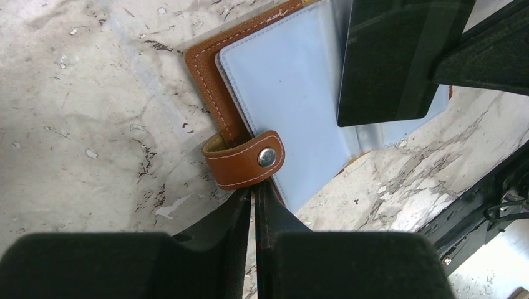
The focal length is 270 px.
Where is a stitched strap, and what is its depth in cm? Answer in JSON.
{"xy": [237, 170], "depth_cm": 12.1}
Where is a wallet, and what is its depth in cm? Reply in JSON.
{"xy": [265, 68], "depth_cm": 11.8}
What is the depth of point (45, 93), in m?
0.10
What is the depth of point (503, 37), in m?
0.12
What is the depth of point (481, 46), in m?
0.12
